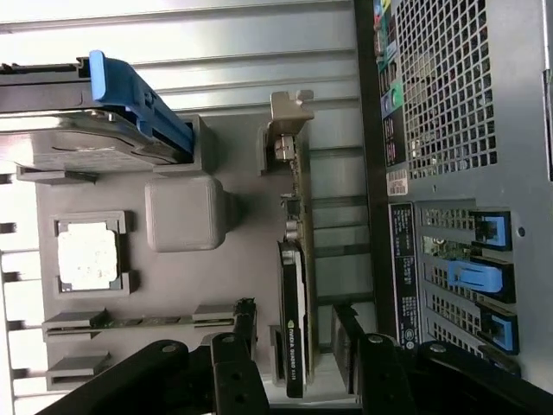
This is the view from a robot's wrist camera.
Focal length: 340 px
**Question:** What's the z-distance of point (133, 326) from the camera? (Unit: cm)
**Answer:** 24 cm.

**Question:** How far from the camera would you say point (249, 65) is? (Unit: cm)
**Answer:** 27 cm.

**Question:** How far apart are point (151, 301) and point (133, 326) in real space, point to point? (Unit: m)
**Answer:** 0.03 m.

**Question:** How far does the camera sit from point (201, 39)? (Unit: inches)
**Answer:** 11 in.

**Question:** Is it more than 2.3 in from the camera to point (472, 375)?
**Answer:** Yes.

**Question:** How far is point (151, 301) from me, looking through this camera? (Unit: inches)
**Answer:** 11 in.

